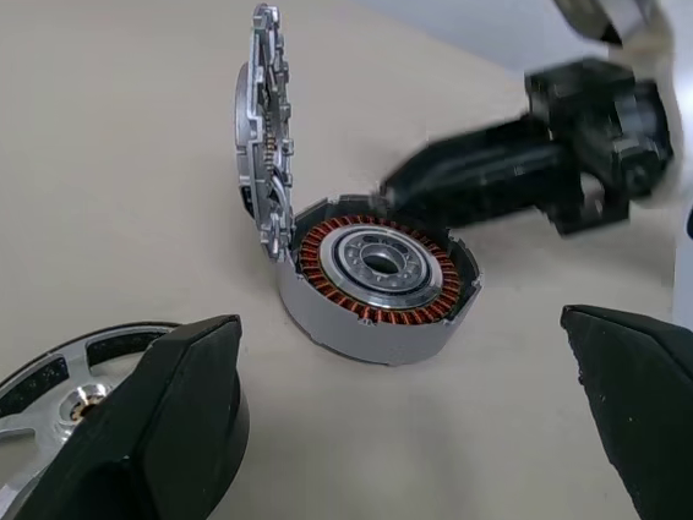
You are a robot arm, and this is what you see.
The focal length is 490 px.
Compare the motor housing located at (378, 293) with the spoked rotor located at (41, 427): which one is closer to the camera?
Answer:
The closer one is the spoked rotor.
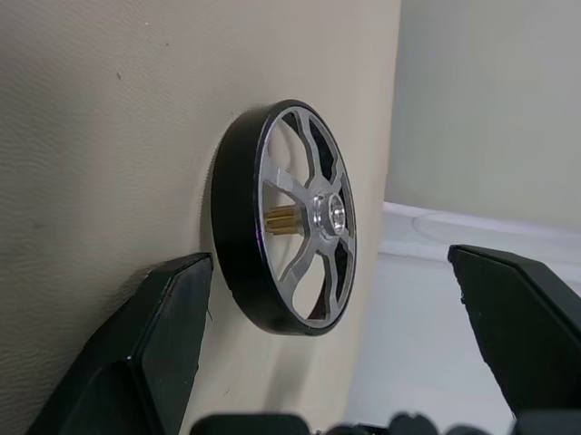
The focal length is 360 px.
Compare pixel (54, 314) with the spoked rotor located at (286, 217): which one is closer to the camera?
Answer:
The closer one is pixel (54, 314).
